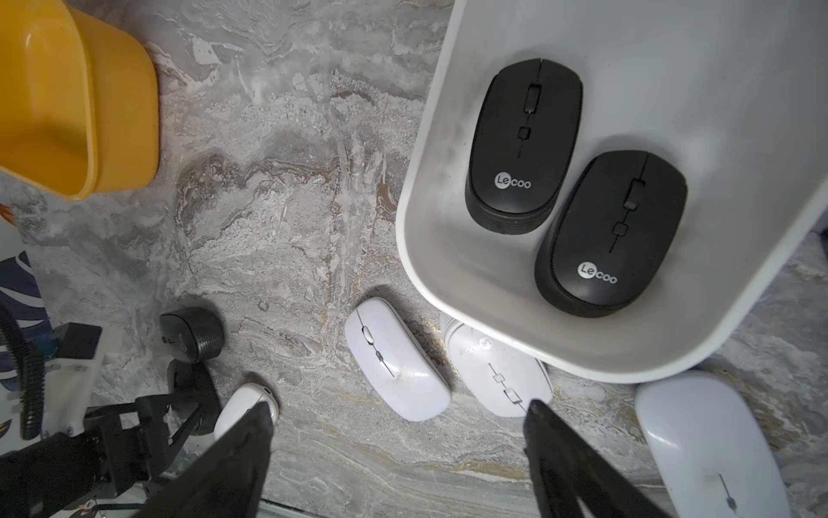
- If the photo were mistakenly rotated 180 degrees and then flipped left-to-right, which side of centre would the white storage box at column 705, row 76 be on, right or left? Return JSON.
- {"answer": "right"}
- Which sideways error, left or right from the camera's view, does the black mouse at column 605, row 247 have when the gripper is the reference? Return JSON.
- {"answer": "right"}
- Splitting the image down the middle and listing items per half, on which half's list, right or left, does the black mouse at column 605, row 247 not appear? Return JSON.
- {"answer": "left"}
